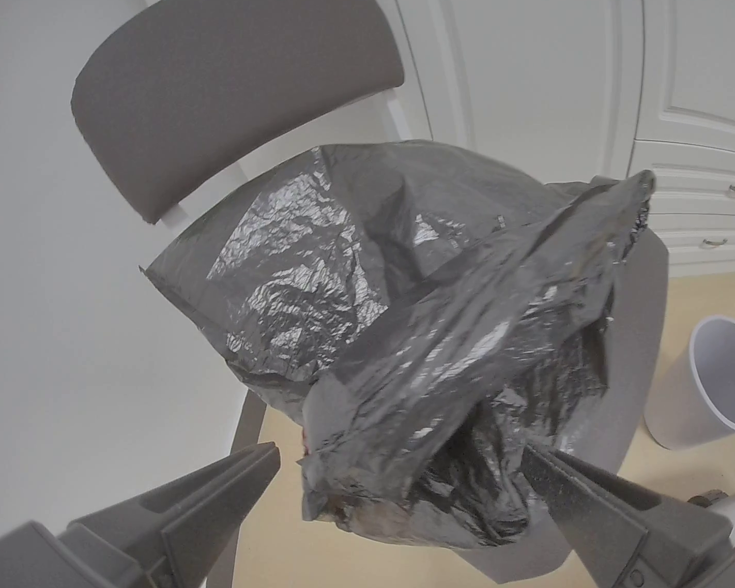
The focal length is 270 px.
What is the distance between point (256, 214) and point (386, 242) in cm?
10.6

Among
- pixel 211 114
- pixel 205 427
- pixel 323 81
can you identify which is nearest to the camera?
pixel 211 114

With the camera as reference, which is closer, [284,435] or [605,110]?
[605,110]

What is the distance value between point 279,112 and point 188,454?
67.8 cm

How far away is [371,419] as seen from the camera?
86 mm

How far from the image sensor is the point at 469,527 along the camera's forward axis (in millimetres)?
99

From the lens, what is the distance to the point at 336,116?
0.415 meters

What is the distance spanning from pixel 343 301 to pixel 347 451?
109 mm

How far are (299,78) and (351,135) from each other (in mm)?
199

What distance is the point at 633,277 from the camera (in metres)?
0.183

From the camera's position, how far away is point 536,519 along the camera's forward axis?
0.311 ft

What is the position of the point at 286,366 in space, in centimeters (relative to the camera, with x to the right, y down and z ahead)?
(-5.6, 4.9, 17.7)

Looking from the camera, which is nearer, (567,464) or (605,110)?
(567,464)

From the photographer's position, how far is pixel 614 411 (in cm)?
12.4

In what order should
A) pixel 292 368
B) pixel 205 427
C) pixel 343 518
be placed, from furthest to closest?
pixel 205 427
pixel 292 368
pixel 343 518

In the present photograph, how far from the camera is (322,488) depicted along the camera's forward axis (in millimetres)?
92

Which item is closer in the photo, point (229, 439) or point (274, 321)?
point (274, 321)

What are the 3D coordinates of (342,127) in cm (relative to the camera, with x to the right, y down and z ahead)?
(-4.9, -28.9, 43.1)

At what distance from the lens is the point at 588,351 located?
0.136 meters

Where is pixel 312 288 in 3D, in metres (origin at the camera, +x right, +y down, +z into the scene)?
(-0.039, -0.004, 0.190)

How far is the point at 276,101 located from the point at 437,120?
0.291 meters

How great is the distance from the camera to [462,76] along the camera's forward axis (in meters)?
0.349

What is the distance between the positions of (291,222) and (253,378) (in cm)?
11.8
